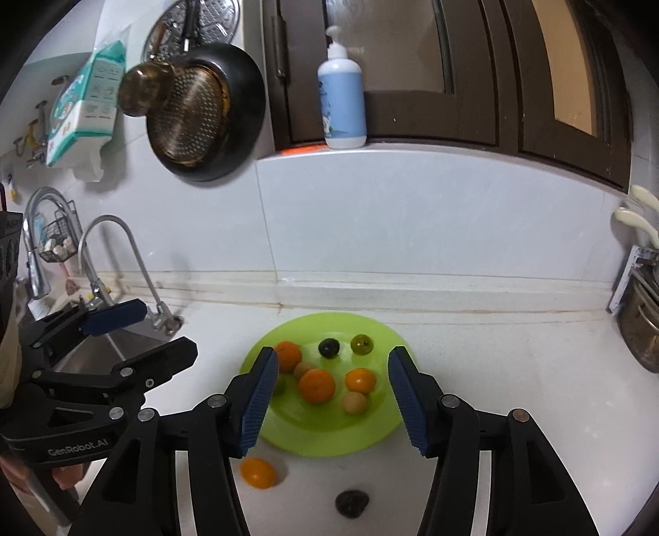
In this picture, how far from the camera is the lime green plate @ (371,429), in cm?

about 22.5 cm

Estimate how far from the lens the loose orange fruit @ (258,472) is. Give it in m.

about 0.178 m

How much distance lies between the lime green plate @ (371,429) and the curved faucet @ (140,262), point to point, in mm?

about 426 mm

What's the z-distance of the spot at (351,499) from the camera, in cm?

about 15.7 cm

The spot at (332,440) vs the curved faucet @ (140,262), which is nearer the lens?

the spot at (332,440)

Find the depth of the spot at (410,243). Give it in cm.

about 35.1 cm

